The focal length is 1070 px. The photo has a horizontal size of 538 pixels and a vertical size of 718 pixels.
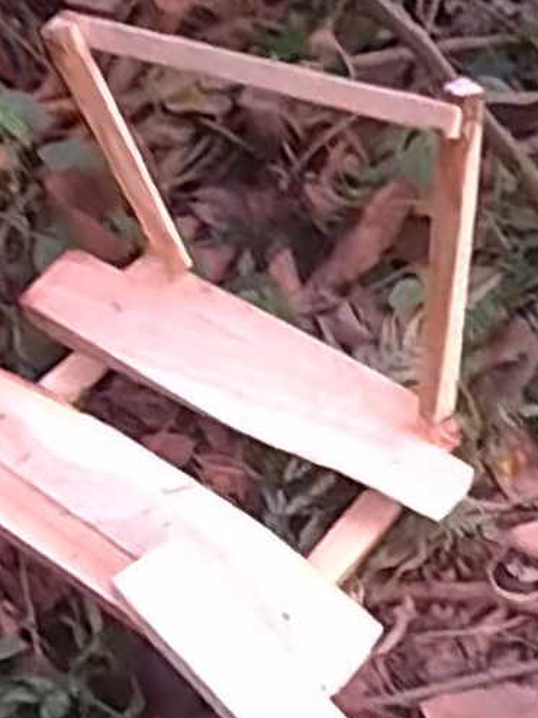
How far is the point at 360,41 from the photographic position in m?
1.073

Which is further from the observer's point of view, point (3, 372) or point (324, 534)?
point (3, 372)

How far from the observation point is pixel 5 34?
944mm

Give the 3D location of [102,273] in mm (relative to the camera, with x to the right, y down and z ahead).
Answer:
(-127, -65, 829)

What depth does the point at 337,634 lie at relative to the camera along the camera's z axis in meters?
0.640

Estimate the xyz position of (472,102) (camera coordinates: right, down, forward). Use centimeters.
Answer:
(10.9, -13.6, 57.3)

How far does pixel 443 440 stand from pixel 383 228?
0.700 feet

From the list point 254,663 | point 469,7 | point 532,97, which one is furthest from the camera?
point 469,7

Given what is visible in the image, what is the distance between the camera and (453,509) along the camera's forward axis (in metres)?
0.701

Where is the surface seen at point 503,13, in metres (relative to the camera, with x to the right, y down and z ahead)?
(0.243, -0.355, 1.114)

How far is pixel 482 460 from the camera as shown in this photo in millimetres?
738

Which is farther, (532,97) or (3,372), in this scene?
(532,97)

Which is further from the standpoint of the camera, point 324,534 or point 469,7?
point 469,7

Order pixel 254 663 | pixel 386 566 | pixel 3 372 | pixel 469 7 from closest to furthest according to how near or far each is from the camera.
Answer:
1. pixel 254 663
2. pixel 386 566
3. pixel 3 372
4. pixel 469 7

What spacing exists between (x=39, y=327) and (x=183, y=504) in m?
0.192

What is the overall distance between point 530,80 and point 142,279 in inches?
17.08

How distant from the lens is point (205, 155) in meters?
0.981

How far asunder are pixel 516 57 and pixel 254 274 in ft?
1.314

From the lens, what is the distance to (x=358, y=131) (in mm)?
876

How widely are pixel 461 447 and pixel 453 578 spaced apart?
0.093 metres

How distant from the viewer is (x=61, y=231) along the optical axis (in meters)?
0.830

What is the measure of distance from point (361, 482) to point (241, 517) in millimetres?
90

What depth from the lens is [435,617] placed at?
692 mm
